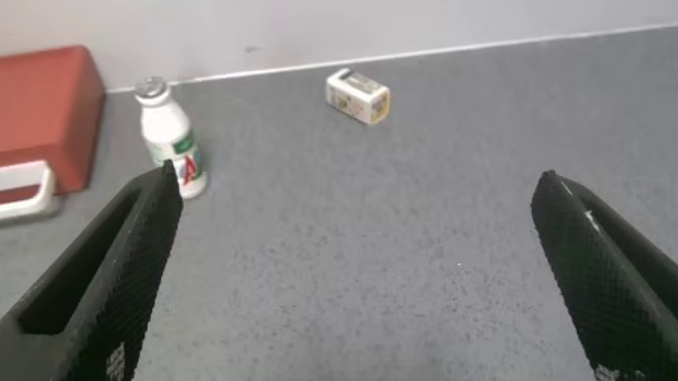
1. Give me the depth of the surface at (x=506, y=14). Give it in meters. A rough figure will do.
0.74m.
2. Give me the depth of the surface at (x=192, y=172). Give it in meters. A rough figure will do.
0.54m.
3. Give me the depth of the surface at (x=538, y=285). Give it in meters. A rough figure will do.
0.47m.
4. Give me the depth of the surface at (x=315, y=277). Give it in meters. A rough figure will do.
0.49m.
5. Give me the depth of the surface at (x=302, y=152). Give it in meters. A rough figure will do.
0.61m.
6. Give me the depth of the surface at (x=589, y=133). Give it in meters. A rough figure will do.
0.62m.
